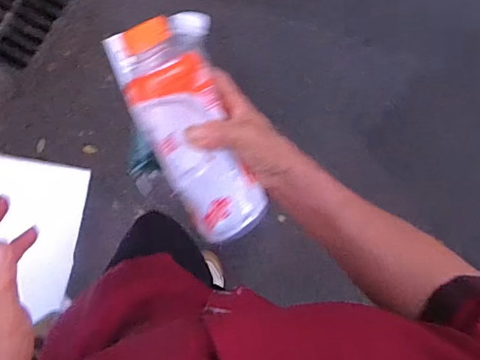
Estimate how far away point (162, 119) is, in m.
0.350
